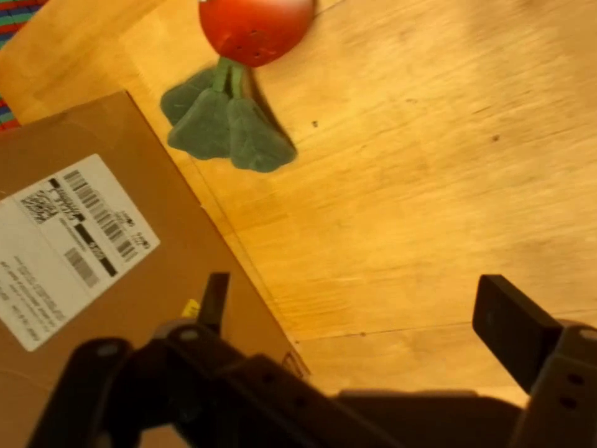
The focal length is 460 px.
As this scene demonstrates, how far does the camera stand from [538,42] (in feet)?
1.05

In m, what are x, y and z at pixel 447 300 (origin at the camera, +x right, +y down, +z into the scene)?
(0.142, 0.073, 0.449)

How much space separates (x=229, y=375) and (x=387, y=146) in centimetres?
33.3

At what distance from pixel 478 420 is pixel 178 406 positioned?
2.71 inches

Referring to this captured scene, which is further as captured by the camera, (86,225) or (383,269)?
(383,269)

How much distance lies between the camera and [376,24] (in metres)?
0.35

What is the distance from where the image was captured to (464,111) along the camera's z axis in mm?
359

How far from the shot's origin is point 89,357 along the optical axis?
0.10 metres

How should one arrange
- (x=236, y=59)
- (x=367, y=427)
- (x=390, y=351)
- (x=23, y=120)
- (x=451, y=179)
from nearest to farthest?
(x=367, y=427) → (x=236, y=59) → (x=451, y=179) → (x=390, y=351) → (x=23, y=120)

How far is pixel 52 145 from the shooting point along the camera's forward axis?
0.38 m

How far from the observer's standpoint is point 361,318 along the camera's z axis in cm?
50.1

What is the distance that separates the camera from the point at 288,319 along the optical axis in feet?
1.79

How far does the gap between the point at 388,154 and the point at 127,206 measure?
0.792ft

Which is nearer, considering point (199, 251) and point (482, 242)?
point (482, 242)

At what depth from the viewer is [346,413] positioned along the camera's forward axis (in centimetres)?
8.0

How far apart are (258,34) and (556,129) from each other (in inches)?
8.88

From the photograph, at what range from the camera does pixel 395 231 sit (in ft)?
1.42

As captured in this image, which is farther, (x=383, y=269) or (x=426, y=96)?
(x=383, y=269)

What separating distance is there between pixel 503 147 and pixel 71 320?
0.36 m

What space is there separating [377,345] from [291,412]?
450mm

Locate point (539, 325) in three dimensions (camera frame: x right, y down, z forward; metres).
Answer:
(0.066, 0.028, 0.130)

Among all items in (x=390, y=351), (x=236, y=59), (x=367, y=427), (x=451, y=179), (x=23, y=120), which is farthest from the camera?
(x=23, y=120)

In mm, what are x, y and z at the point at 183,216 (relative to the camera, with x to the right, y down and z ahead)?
(-122, -8, 476)
